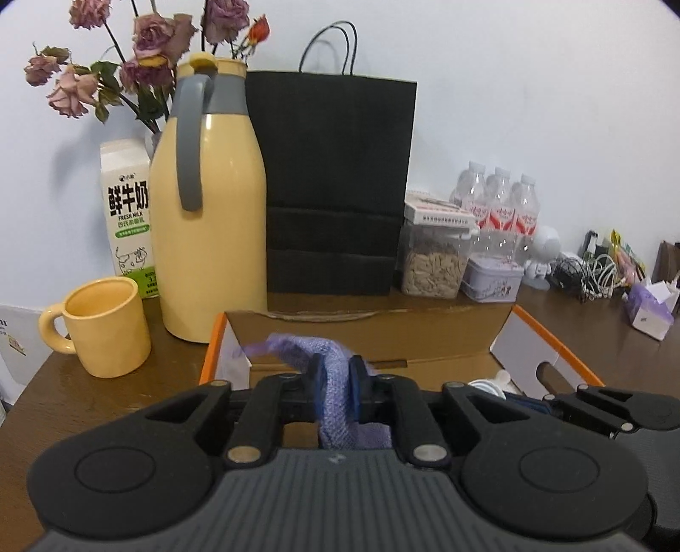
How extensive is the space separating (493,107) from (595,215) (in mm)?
415

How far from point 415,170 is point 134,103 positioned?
48.6cm

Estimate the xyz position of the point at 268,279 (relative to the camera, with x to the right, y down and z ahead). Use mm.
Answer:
(-104, -7, 470)

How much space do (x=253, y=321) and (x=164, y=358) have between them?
125 mm

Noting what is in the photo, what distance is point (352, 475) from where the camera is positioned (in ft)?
0.173

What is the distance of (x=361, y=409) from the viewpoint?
9.5 centimetres

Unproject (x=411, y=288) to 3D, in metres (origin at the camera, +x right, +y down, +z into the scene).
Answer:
(0.116, 0.008, 0.493)

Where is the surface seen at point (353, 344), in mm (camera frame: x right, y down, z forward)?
(16, 62, 319)

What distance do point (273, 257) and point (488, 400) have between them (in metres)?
0.407

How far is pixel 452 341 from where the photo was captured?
34.3cm

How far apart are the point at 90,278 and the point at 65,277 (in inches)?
3.55

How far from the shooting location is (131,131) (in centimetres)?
44.2

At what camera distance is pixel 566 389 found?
0.789 ft

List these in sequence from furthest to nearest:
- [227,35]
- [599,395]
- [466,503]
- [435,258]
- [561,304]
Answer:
[561,304]
[435,258]
[227,35]
[599,395]
[466,503]

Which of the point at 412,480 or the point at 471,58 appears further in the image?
the point at 471,58

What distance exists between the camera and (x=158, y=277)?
32.1 centimetres

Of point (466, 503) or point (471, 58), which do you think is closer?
point (466, 503)

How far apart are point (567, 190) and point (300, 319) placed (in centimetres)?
67.7

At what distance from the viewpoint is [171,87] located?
0.308 m

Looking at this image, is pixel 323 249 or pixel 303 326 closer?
pixel 303 326

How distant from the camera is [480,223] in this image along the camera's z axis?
531 mm

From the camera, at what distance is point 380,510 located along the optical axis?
1.70 inches

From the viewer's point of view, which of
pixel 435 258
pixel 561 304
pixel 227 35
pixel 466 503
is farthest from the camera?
pixel 561 304
